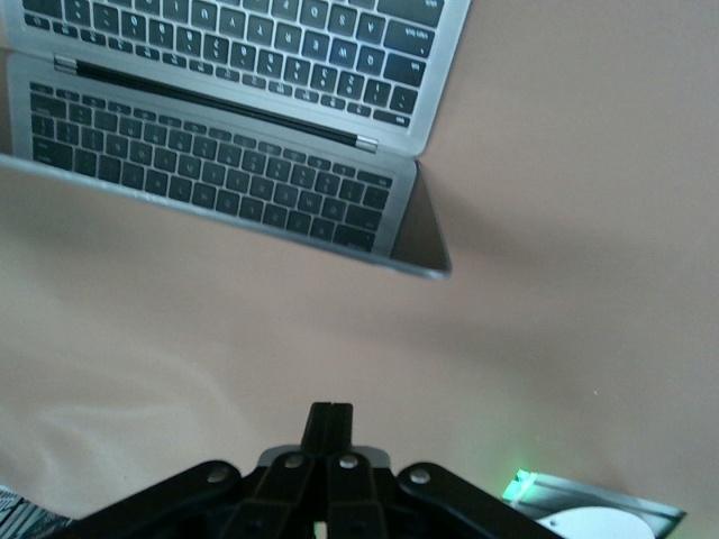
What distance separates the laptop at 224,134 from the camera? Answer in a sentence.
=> Its depth is about 29.1 cm.
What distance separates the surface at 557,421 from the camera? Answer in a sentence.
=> Its depth is about 43.1 cm.
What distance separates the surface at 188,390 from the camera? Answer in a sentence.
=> Its depth is about 44.5 cm.
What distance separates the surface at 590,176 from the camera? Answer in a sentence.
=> Its depth is about 32.2 cm.
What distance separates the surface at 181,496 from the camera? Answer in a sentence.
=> Its depth is about 10.1 cm.
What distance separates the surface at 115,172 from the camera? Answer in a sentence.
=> Its depth is about 22.8 cm.
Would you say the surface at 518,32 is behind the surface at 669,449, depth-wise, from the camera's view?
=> nope
